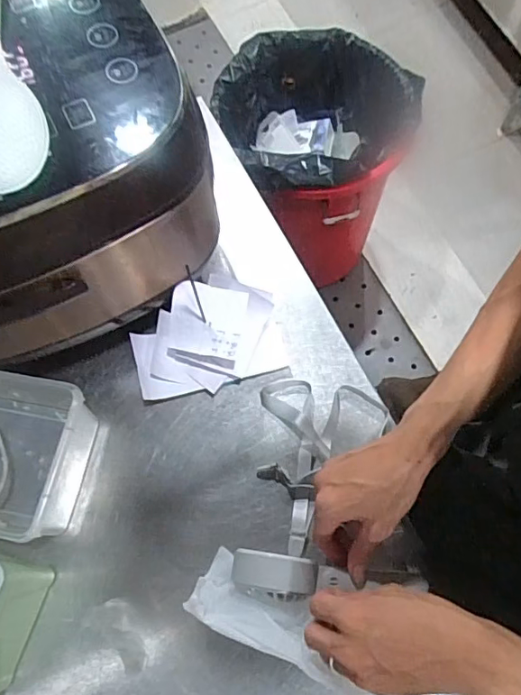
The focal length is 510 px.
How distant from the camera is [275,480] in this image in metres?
0.545

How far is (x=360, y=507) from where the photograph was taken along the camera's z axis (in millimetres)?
419

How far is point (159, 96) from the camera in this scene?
1.415 ft

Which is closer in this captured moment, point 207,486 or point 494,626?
point 494,626

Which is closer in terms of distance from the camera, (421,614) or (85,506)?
(421,614)

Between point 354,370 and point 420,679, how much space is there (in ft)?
1.089

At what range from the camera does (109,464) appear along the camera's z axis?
1.850 feet

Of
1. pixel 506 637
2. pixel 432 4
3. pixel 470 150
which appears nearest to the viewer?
pixel 506 637

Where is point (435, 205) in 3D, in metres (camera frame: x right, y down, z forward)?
(0.562, -0.444, 1.667)

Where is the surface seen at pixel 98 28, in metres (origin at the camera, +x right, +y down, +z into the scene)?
(-0.129, -0.254, 0.455)

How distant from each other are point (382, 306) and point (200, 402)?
105.3cm

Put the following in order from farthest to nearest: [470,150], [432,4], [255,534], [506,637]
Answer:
[432,4], [470,150], [255,534], [506,637]

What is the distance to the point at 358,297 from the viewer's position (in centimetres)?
153.7

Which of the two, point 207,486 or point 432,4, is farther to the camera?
point 432,4

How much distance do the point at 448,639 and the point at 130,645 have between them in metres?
0.303

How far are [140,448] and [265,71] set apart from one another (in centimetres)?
103.0

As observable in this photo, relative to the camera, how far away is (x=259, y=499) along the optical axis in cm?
54.1

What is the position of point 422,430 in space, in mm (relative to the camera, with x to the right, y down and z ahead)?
(136, 70, 415)

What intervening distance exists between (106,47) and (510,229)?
4.878ft

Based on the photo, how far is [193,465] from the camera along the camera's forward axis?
0.562 metres

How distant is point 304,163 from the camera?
1.068 meters

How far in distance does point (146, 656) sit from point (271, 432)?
259 millimetres

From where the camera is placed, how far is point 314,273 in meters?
1.478
